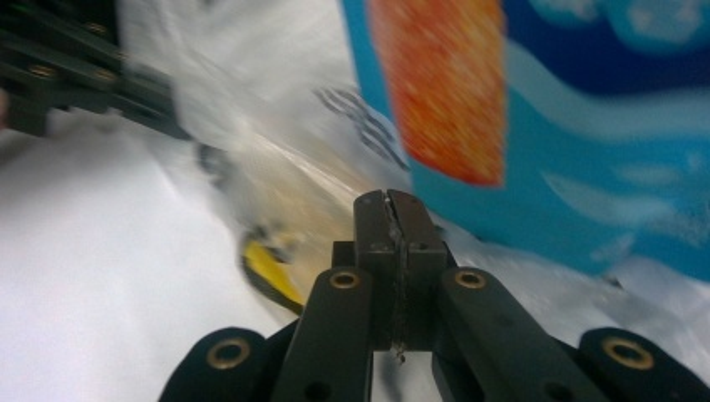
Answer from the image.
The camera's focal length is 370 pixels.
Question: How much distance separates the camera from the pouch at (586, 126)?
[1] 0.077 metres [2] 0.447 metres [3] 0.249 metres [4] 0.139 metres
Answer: 1

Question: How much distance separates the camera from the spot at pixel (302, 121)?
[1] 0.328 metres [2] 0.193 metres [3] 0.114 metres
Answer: 2

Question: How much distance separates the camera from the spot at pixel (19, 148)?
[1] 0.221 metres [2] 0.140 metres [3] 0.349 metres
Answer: 1

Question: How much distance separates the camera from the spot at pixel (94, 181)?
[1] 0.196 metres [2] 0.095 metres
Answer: 1

